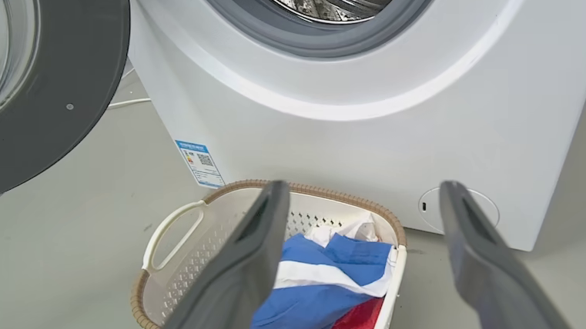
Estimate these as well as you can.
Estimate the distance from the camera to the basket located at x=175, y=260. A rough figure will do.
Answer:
Around 520 mm.
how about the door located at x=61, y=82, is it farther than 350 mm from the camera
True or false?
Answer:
True.
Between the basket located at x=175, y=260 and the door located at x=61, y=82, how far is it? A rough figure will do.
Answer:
Around 251 mm.
